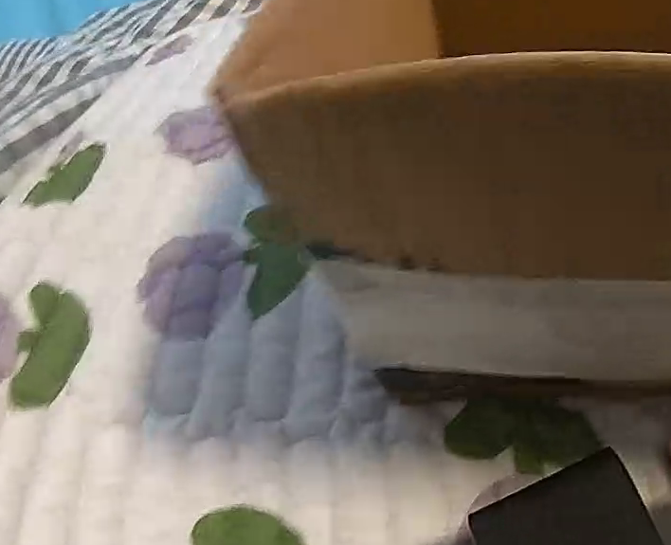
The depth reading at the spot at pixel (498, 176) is 0.086 metres.
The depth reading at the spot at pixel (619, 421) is 0.145 metres.
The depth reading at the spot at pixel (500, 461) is 0.145 metres.
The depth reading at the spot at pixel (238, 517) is 0.143 metres.
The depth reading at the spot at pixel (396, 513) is 0.140 metres.
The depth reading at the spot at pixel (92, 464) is 0.148 metres.
